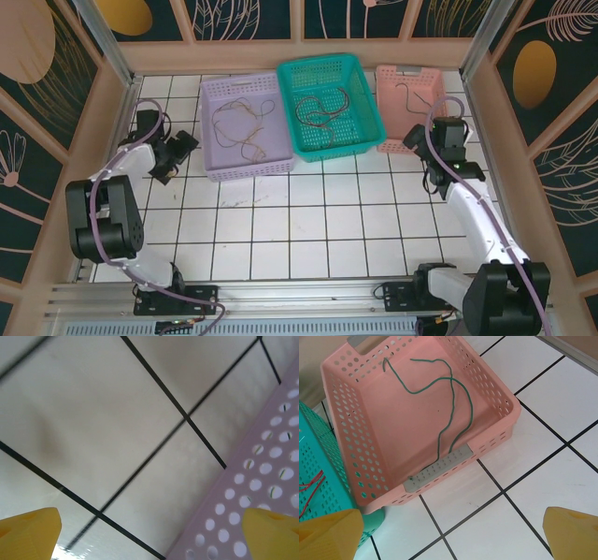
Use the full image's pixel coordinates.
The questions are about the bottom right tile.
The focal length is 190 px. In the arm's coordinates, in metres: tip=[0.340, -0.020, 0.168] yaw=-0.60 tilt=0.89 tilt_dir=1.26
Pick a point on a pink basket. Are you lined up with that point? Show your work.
Pink basket: pixel (500, 401)
Spot straight below the gripper: (494, 520)
Gap right in the image ≈ 0.029 m
Gap up in the image ≈ 0.129 m
Image right, in the arm's axes = (cos(yaw), sin(yaw)) = (cos(-0.60), sin(-0.60)) = (0.825, -0.565)
Image up, in the arm's axes = (-sin(yaw), cos(yaw)) = (0.565, 0.825)
Move = gap right × image right + gap up × image up = 0.029 × (0.825, -0.565) + 0.129 × (0.565, 0.825) = (0.097, 0.090) m
Target = tip + move = (0.340, -0.020) + (0.097, 0.090) = (0.437, 0.070) m
Length of the move = √(0.097² + 0.090²) = 0.132 m
Lined up (within 0.02 m)? 0.132 ≥ 0.02, so no
